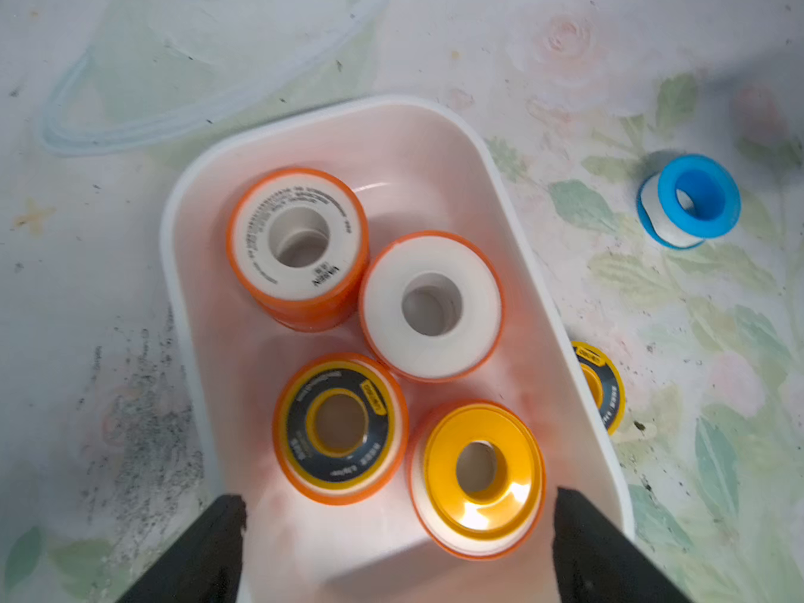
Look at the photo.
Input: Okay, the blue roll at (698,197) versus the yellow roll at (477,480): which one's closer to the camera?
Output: It looks like the yellow roll is nearer.
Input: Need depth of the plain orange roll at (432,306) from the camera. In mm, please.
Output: 226 mm or so.
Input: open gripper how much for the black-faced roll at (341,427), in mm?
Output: Close to 65 mm.
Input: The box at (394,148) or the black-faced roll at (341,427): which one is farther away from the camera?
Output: The box.
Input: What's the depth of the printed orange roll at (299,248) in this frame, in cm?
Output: Estimated at 22.0 cm.
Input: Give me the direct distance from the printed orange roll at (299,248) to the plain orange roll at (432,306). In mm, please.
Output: I get 80 mm.
